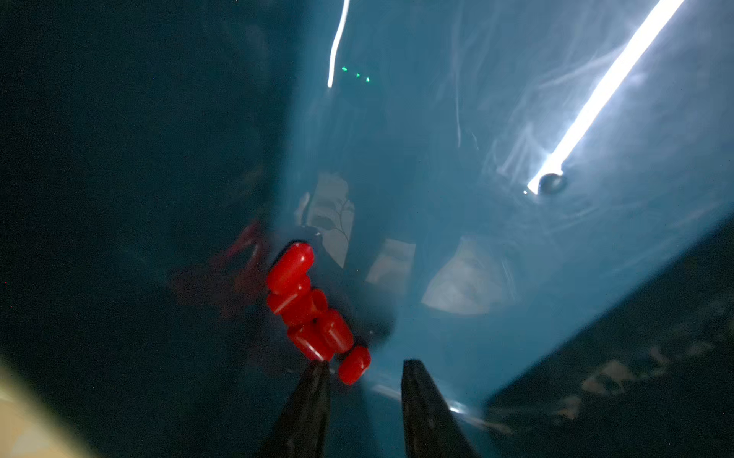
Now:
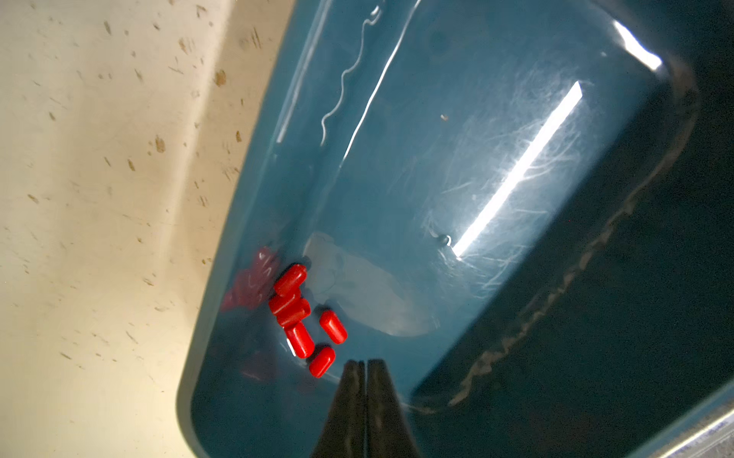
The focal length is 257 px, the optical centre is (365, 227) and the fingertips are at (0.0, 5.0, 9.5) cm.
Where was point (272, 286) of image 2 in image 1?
[264, 277]
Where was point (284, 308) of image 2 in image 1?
[288, 306]
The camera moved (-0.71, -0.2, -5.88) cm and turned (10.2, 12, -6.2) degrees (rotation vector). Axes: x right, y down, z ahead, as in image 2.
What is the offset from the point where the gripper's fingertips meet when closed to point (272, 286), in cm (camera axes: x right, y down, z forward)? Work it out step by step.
Same point in image 1: (264, 277)
Lens distortion: small
With the camera's turn undone = (264, 277) rotated by (-10.2, -12, 6.2) degrees = (179, 319)
Disparity in x = 179 - 272 = -93 px
Pixels from centre = 179 - 365 = -186 px
Depth = (focal length * move right - pixels from centre * move ahead) / disparity = (257 * (-0.71) - (-186) * (-5.88)) / (-93) = (-182.47 - 1093.68) / (-93) = -1276.15 / (-93) = 13.7 cm
Right of the camera ≈ -5.0 cm
Down from the camera ≈ 2.9 cm
From the fingertips = (right, down, depth) - fingertips = (-5.0, 2.9, 13.7) - (0.0, 5.0, 9.5) = (-5.0, -2.1, 4.2) cm
Is that point where the fingertips would close? no
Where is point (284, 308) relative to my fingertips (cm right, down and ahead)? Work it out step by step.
Same point in image 1: (288, 306)
Lens distortion: small
With the camera's turn undone = (288, 306) rotated by (-10.2, -12, 6.2) degrees = (203, 357)
Disparity in x = 203 - 284 = -81 px
Pixels from centre = 203 - 365 = -162 px
Depth = (focal length * move right - pixels from centre * move ahead) / disparity = (257 * (-0.71) - (-162) * (-5.88)) / (-81) = (-182.47 - 952.56) / (-81) = -1135.03 / (-81) = 14.0 cm
Right of the camera ≈ -4.4 cm
Down from the camera ≈ 4.2 cm
From the fingertips = (right, down, depth) - fingertips = (-4.4, 4.2, 14.0) - (0.0, 5.0, 9.5) = (-4.4, -0.8, 4.5) cm
Is that point where the fingertips would close? no
